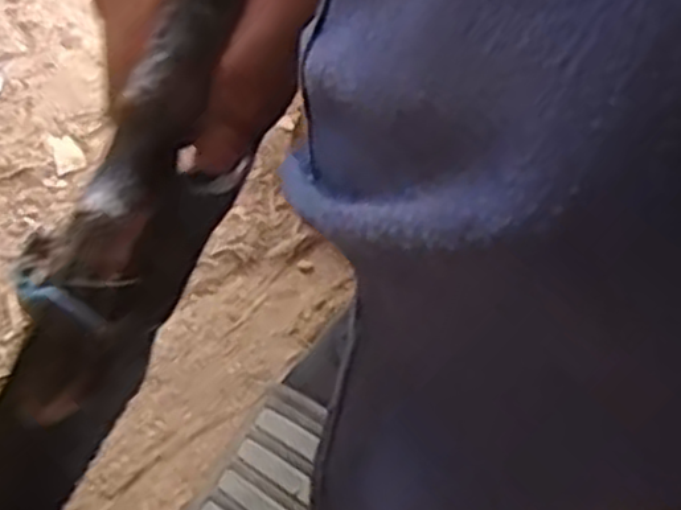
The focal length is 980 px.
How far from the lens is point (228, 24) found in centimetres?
25.7

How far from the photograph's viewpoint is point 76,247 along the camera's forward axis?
241 millimetres

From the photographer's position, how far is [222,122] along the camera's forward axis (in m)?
0.259

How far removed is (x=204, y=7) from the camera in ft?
0.839

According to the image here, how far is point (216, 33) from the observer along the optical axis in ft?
0.842

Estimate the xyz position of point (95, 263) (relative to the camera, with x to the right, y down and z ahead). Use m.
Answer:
(-0.062, 0.002, 0.242)

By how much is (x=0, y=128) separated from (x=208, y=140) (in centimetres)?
36.0

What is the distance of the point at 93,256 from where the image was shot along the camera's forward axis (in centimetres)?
24.2

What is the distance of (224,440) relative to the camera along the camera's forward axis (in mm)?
486

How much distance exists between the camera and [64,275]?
237 mm

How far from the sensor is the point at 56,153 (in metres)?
0.566

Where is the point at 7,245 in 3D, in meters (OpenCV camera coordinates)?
(-0.186, -0.005, 0.529)

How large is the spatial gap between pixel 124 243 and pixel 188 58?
5.3 cm

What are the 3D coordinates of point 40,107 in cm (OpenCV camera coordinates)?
(-18.6, -9.1, 58.2)
